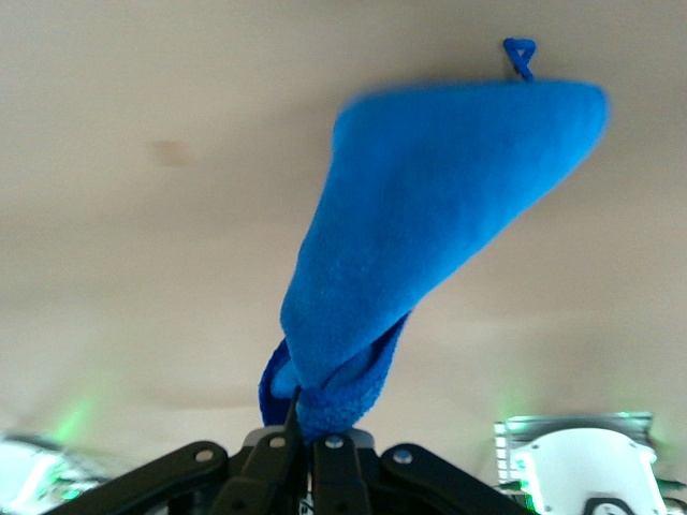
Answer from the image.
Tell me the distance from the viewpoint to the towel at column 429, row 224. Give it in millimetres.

approx. 202 mm

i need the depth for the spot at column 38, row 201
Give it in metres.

approx. 0.407 m

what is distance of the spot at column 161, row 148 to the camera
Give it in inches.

approx. 13.9 in

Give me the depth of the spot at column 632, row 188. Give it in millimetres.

approx. 331 mm

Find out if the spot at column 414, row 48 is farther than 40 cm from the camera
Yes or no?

no

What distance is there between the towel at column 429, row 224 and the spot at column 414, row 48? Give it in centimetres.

approx. 15.0 cm

